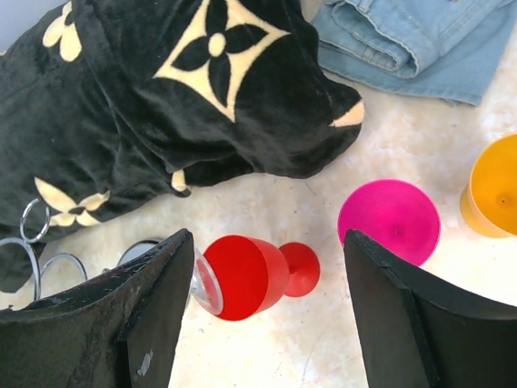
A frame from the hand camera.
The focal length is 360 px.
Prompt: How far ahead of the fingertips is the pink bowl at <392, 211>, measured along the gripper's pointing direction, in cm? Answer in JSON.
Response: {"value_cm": 10.1}

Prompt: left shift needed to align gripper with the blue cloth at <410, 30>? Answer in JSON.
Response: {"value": false}

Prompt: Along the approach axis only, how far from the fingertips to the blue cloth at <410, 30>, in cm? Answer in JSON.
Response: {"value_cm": 35.2}

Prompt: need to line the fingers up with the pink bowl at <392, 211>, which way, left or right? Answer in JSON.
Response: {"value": "right"}

